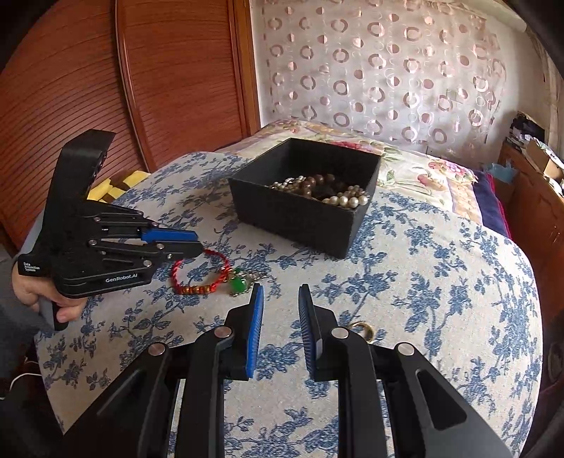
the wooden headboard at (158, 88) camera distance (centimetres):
67
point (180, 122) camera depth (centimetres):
86
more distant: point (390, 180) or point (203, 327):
point (390, 180)
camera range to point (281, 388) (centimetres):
12
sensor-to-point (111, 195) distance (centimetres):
51
